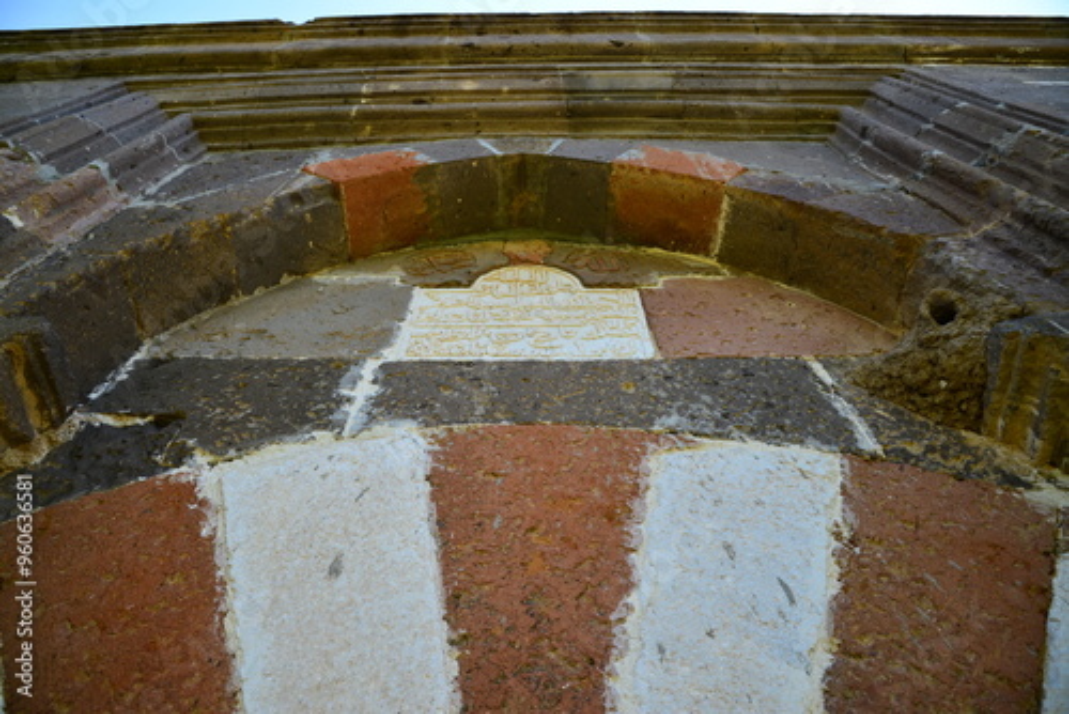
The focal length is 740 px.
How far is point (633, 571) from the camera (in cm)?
104.5
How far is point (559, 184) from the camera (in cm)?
208.1
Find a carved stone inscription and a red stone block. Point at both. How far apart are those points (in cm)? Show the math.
Carved stone inscription: pixel (527, 319), depth ≈ 167.4 cm
Red stone block: pixel (753, 321), depth ≈ 165.4 cm
Offset in the image plane ≈ 50.5 cm
Depth offset = 167.4 - 165.4 = 2.0 cm
Total distance = sqrt(offset in the image plane^2 + depth offset^2) = sqrt(50.5^2 + 2.0^2) = 50.5 cm
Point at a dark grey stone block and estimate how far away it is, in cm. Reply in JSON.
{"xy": [621, 398], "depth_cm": 132.9}
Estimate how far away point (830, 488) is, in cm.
114.5
